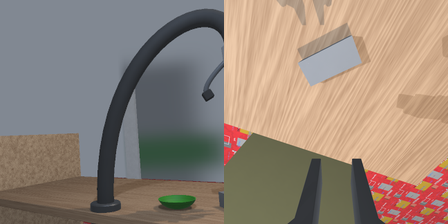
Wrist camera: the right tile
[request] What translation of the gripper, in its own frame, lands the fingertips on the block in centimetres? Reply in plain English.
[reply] 1.0 centimetres to the left, 5.5 centimetres up and 18.1 centimetres forward, gripper frame.
